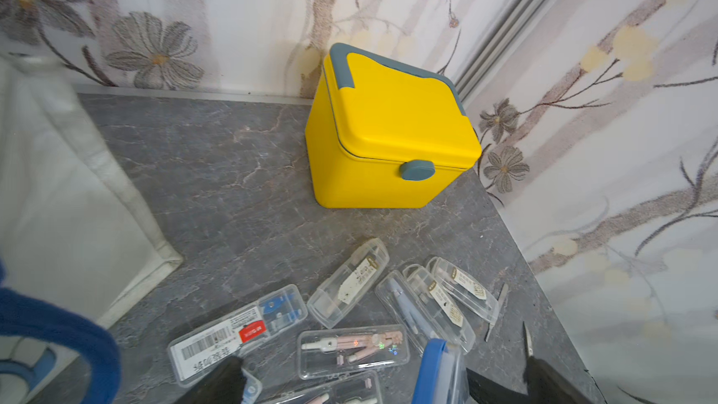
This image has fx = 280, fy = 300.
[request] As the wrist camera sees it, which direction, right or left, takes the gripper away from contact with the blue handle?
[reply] right
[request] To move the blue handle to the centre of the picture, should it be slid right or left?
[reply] right
